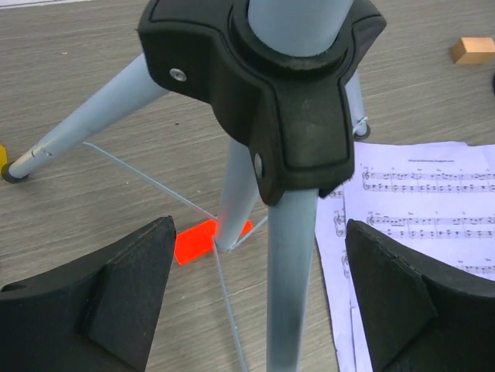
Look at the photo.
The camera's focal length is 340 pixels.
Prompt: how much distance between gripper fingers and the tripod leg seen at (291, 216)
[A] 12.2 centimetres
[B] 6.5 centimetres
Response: [B] 6.5 centimetres

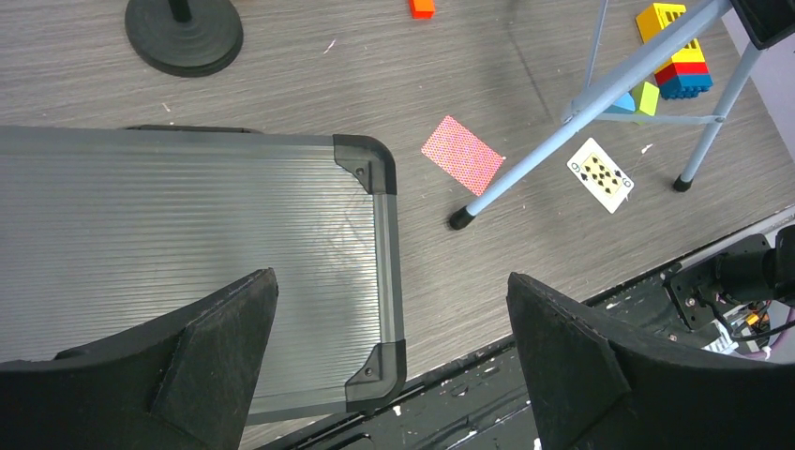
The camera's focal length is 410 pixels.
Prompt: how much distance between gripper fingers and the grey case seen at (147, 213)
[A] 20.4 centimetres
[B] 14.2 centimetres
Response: [A] 20.4 centimetres

